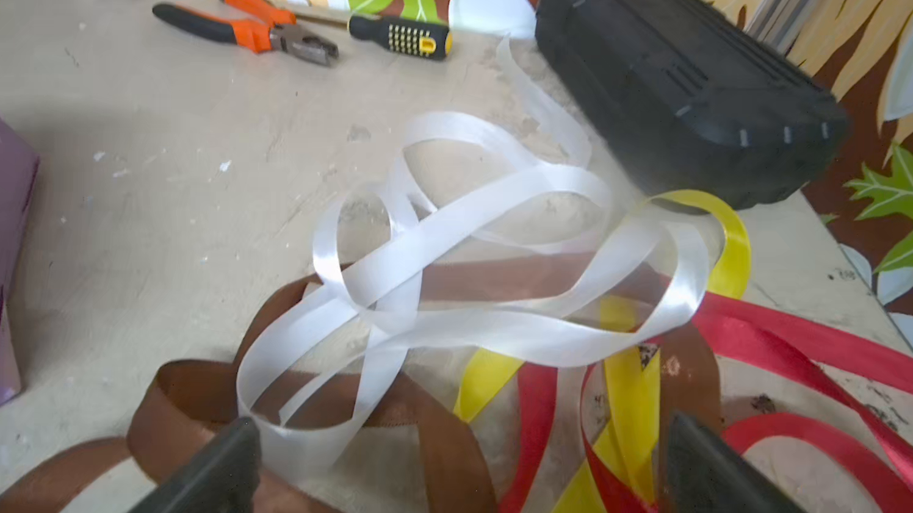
Operator: Nearer to camera: the white ribbon, or the black case?
Robot: the white ribbon
Operator: Could you work out the distance between the white ribbon at (x=522, y=329) and the black case at (x=710, y=116)? A rough figure will do.
Robot: 164 mm
Operator: Camera distance of the screwdriver at (x=409, y=36)? A rough figure will do.
Robot: 353 mm
Operator: how long is the black case
A rough figure will do.
Robot: 245 mm
